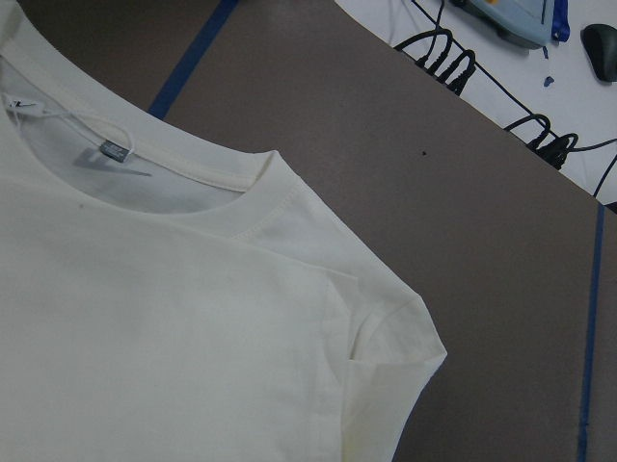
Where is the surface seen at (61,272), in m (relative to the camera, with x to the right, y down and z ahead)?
(-0.125, 0.020, 0.226)

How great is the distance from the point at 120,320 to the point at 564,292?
1.205 feet

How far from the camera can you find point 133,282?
241 mm

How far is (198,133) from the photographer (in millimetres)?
281

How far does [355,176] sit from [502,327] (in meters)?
0.169

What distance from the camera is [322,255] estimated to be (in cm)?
29.8

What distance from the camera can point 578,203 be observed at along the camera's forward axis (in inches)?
17.64

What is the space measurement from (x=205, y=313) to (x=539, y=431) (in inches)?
10.77

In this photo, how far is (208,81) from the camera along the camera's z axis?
0.294 metres

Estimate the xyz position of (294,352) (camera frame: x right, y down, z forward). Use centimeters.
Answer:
(-0.9, 7.2, 27.1)

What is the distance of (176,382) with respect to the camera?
0.237 metres

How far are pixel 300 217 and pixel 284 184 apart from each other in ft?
0.079

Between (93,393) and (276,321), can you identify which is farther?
(276,321)

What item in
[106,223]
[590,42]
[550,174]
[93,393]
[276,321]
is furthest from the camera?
[590,42]

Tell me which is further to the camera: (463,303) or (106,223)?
(463,303)

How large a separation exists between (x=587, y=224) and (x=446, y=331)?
0.741ft

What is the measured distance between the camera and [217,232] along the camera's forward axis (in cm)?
27.0

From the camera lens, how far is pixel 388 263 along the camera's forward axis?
322mm

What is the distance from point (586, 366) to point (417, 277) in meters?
0.190

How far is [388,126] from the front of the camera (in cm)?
35.7

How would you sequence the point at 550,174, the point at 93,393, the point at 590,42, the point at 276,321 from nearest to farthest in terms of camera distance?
the point at 93,393 → the point at 276,321 → the point at 550,174 → the point at 590,42

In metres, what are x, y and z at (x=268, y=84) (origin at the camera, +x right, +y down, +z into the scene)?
(-0.028, -0.105, 0.315)

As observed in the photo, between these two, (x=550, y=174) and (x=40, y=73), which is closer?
(x=40, y=73)
